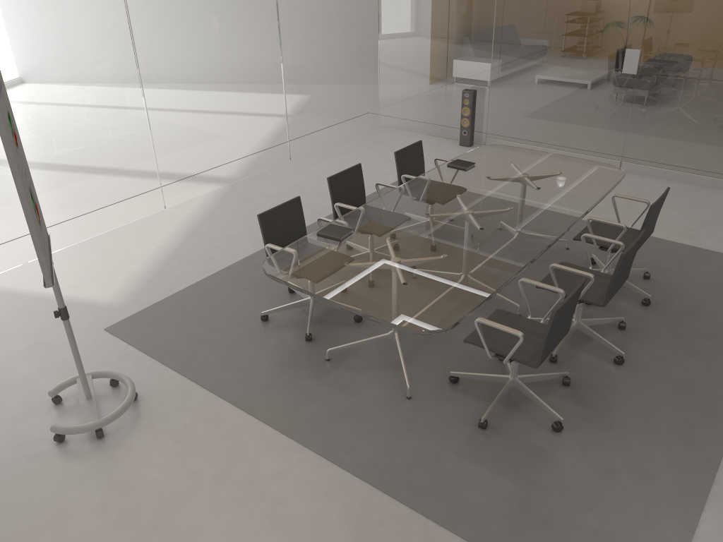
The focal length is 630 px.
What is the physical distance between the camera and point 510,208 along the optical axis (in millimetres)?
4456

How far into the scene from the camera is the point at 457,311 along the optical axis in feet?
10.8

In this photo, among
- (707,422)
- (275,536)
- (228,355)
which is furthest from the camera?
(228,355)

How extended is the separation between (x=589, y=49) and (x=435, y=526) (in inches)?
225

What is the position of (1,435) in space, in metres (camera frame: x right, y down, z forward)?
(-2.06, 0.94, 3.59)

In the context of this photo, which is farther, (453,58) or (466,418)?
(453,58)

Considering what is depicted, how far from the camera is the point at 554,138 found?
24.6ft

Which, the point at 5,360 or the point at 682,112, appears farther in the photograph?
the point at 682,112

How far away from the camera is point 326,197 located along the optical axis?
6.68 m

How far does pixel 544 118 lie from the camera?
7461 mm

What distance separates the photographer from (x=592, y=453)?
334 cm

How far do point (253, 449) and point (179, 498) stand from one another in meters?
0.46

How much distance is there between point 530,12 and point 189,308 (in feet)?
16.8

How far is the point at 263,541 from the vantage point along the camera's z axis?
9.57 feet

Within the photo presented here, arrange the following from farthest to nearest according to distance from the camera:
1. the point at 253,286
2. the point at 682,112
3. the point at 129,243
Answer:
1. the point at 682,112
2. the point at 129,243
3. the point at 253,286

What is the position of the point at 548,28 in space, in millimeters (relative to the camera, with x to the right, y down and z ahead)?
(2102, -2719, 7020)

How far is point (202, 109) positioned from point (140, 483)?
4.33 m

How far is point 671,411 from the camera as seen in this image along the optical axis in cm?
361

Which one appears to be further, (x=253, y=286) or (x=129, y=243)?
(x=129, y=243)

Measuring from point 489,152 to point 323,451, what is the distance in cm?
327

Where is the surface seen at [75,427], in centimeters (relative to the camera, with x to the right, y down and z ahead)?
(-159, 87, 347)

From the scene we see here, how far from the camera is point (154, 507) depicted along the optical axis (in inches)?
122

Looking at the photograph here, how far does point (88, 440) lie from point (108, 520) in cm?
64
